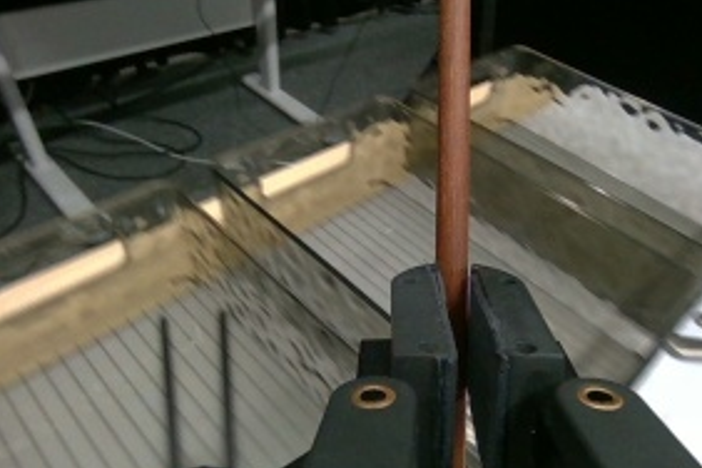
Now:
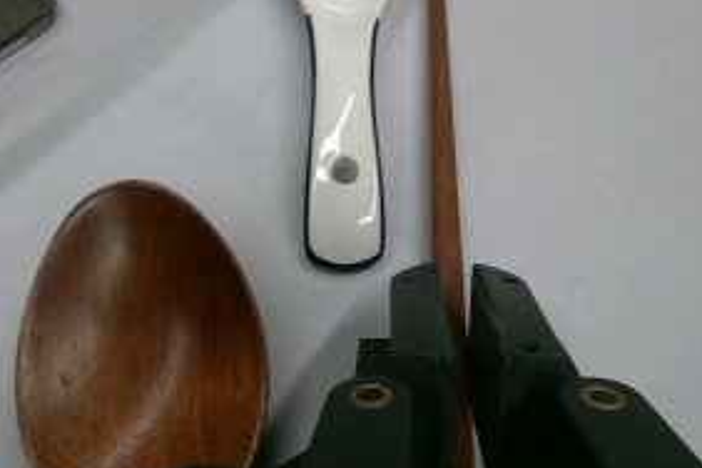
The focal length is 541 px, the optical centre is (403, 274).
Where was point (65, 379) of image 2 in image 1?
out of view
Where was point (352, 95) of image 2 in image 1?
out of view
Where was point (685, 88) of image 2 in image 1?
out of view
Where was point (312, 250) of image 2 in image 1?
out of view
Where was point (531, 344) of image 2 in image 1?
on the gripper
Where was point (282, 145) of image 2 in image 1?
out of view
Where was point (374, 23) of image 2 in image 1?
out of view
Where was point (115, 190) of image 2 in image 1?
out of view
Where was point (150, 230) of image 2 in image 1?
out of view
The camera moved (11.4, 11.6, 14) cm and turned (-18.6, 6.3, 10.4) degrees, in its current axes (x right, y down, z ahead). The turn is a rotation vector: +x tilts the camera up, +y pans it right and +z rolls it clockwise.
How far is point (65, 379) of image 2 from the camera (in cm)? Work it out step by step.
In image 1: out of view, so can't triangulate
Depth by eye ≈ 9.2 cm
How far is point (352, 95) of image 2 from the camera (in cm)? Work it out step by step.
In image 1: out of view, so can't triangulate
Depth by eye ≈ 12.5 cm
